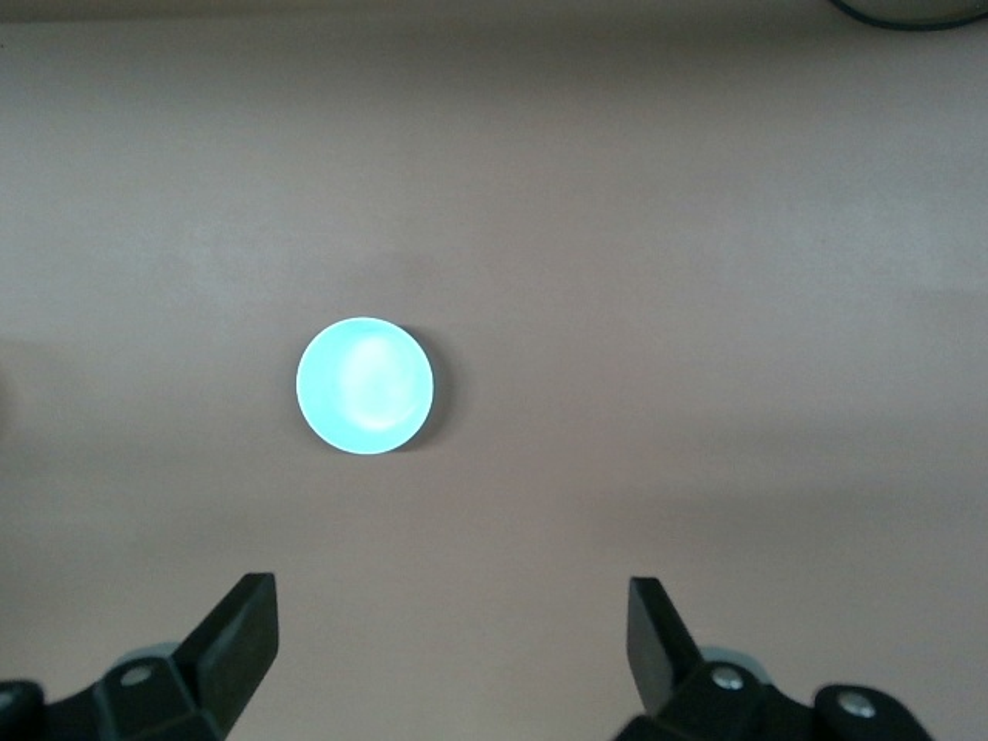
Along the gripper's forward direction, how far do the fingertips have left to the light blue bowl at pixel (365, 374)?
39.2 centimeters.

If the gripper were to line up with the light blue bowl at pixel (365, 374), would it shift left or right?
Left.

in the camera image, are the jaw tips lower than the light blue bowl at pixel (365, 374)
Yes.

